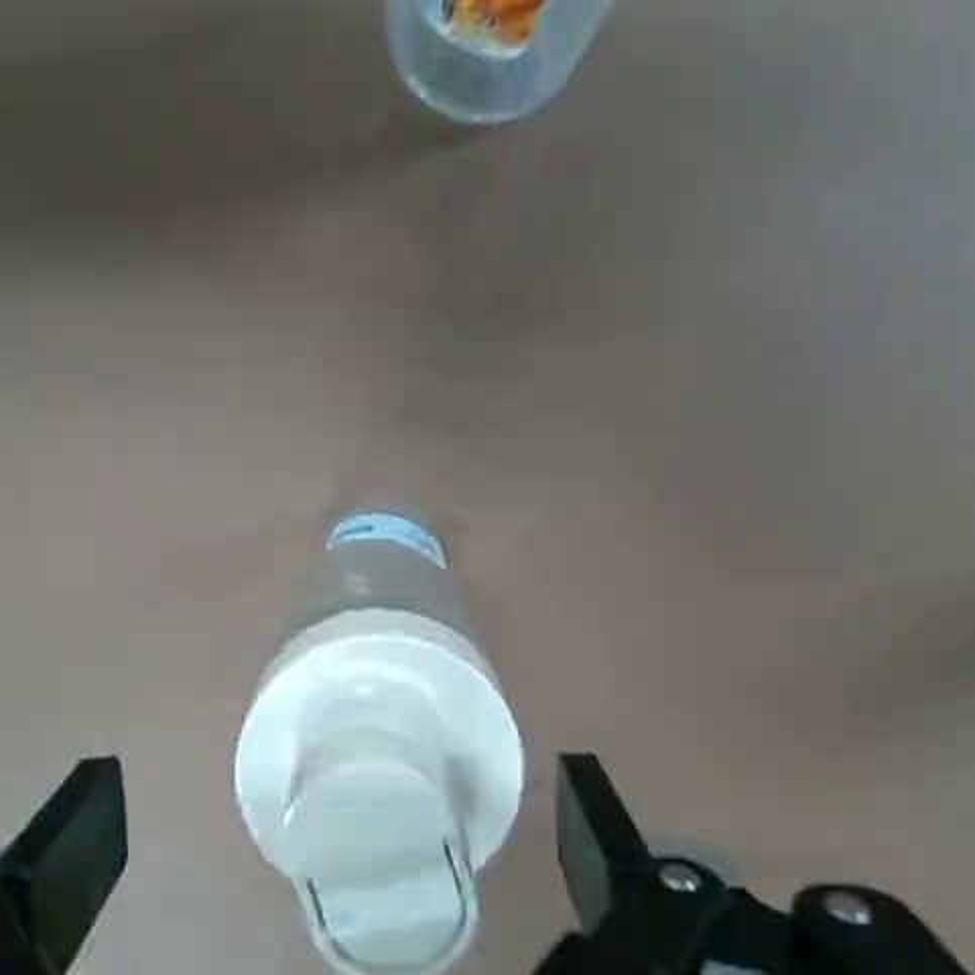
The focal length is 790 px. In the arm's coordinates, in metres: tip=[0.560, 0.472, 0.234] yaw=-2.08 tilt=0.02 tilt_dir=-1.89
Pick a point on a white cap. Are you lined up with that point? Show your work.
White cap: at (378, 762)
Spot straight below the gripper: (347, 766)
Error right in the image ≈ 0.007 m
Error up in the image ≈ 0.016 m
Image right, in the arm's axes = (cos(yaw), sin(yaw)) = (cos(-2.08), sin(-2.08)) = (-0.487, -0.873)
Image up, in the arm's axes = (-sin(yaw), cos(yaw)) = (0.873, -0.487)
Move = error right × image right + error up × image up = 0.007 × (-0.487, -0.873) + 0.016 × (0.873, -0.487) = (0.011, -0.014) m
Target = tip + move = (0.560, 0.472) + (0.011, -0.014) = (0.571, 0.458) m
Length of the move = √(0.011² + (-0.014)²) = 0.018 m
Lined up (within 0.02 m)? 0.018 < 0.02, so yes
